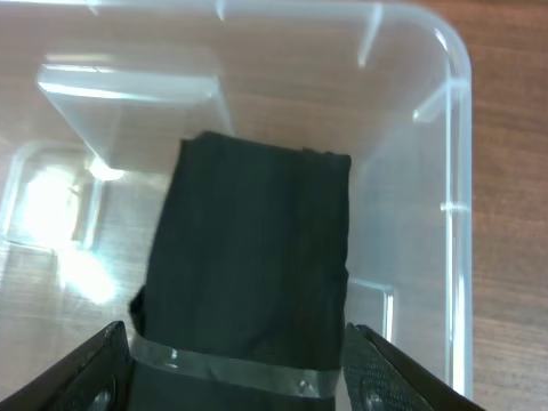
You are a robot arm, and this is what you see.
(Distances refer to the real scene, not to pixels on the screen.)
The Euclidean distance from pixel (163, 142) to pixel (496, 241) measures 0.23 meters.
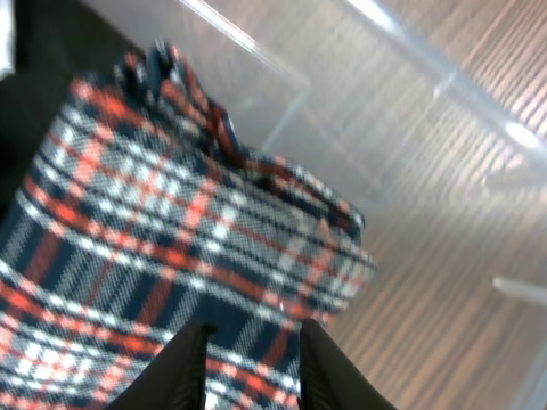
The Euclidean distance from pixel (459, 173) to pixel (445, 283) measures 0.07 meters.
